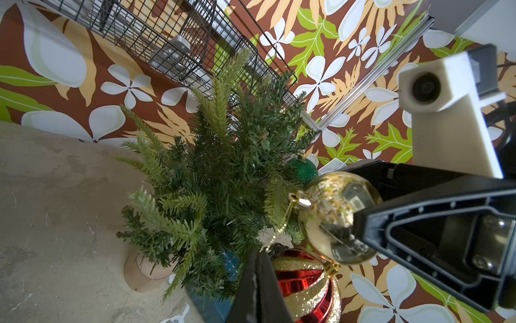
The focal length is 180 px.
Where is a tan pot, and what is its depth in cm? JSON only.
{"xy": [142, 280], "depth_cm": 29.9}
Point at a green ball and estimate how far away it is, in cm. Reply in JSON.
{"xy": [305, 168], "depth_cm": 26.5}
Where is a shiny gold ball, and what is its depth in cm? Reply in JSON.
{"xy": [341, 193], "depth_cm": 11.8}
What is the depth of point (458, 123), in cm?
12.5
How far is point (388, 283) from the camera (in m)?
0.624
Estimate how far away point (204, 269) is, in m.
0.199
